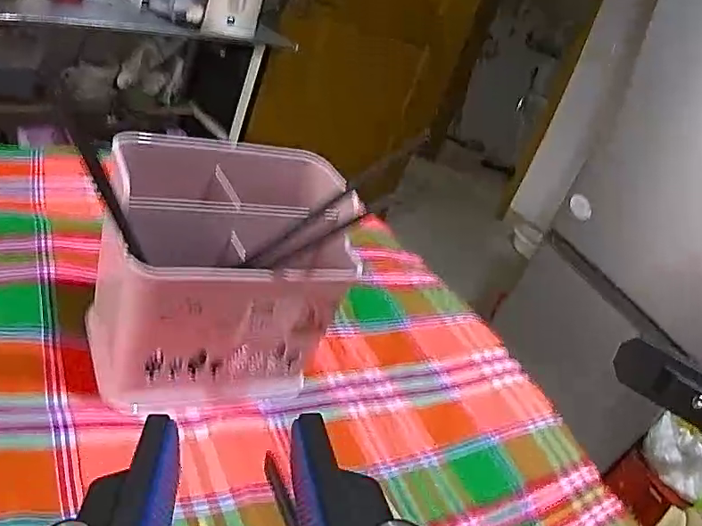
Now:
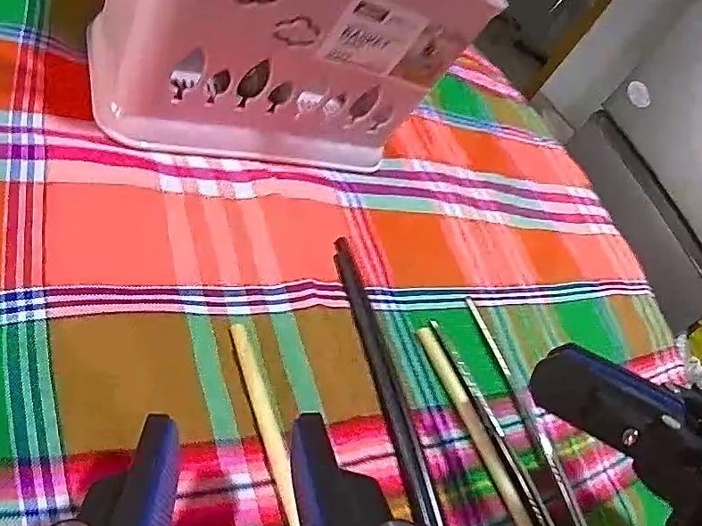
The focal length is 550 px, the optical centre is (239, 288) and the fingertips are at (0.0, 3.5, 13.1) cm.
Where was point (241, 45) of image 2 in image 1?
[184, 344]
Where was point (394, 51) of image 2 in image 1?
[285, 325]
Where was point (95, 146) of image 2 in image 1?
[104, 417]
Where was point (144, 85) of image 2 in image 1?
[128, 374]
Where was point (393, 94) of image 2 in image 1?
[296, 343]
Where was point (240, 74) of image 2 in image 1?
[187, 359]
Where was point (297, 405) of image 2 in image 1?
out of view
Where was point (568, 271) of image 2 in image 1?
[464, 430]
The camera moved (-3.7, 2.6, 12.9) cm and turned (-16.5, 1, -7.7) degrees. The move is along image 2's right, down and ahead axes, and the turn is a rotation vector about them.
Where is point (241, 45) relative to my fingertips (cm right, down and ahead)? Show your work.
Same point in image 1: (184, 344)
Lens distortion: too large to triangulate
Depth ≈ 18.8 cm
Right of the camera ≈ 0.1 cm
Down from the camera ≈ -8.9 cm
Offset = (right, down, depth) - fingertips = (0.1, -8.9, 18.8) - (0.0, 3.5, 13.1) = (0.1, -12.4, 5.7) cm
Is that point where the fingertips would close? no
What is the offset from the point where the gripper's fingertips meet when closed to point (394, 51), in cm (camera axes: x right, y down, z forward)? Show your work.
Same point in image 1: (285, 325)
Lens distortion: too large to triangulate
Depth ≈ 20.4 cm
Right of the camera ≈ 6.4 cm
Down from the camera ≈ -9.7 cm
Offset = (right, down, depth) - fingertips = (6.4, -9.7, 20.4) - (0.0, 3.5, 13.1) = (6.4, -13.2, 7.3) cm
Is that point where the fingertips would close? no
